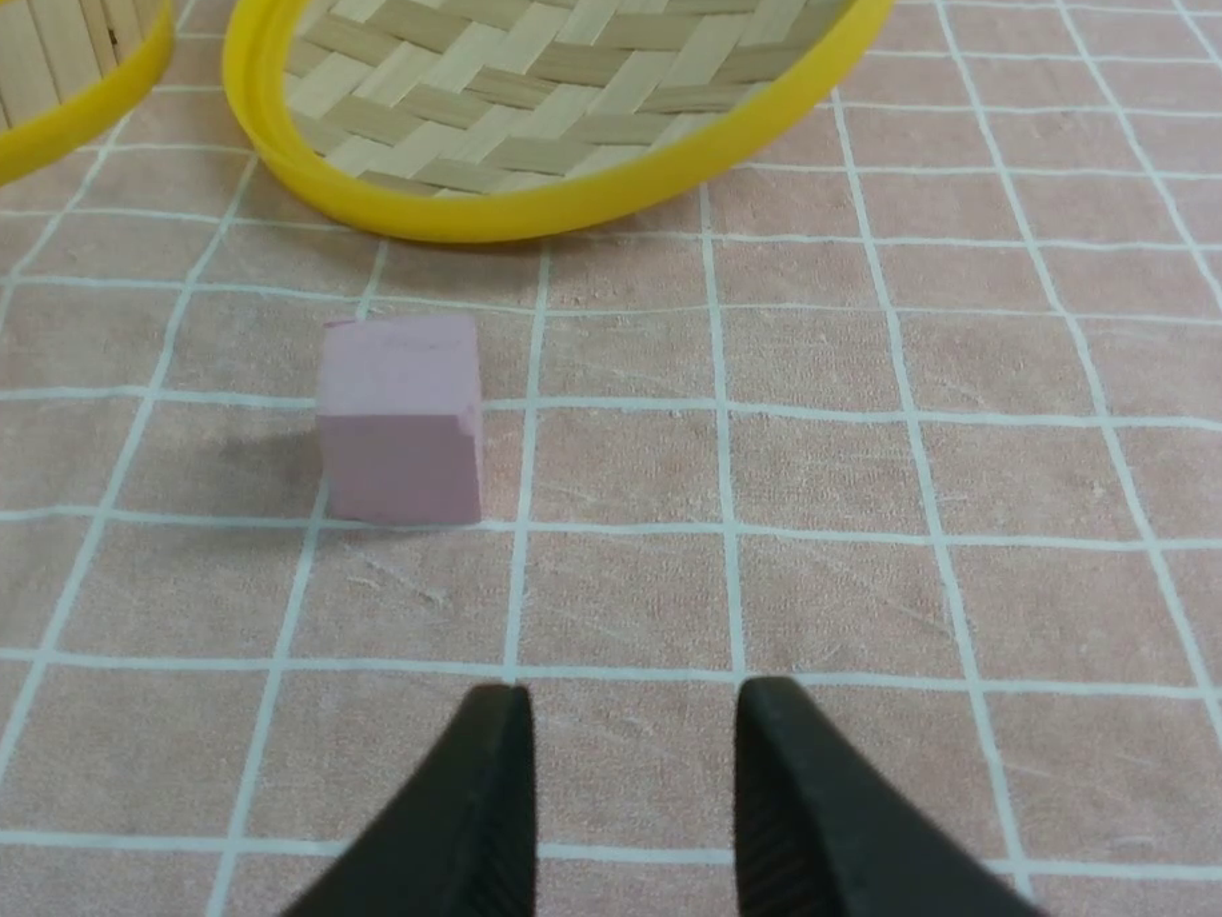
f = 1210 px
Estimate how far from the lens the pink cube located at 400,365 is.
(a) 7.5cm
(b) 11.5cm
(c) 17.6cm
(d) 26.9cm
(d) 26.9cm
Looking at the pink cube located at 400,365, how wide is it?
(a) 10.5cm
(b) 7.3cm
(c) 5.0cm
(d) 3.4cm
(d) 3.4cm
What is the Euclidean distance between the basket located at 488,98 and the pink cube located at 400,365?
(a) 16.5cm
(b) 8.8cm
(a) 16.5cm
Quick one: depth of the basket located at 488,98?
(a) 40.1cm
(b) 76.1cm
(a) 40.1cm
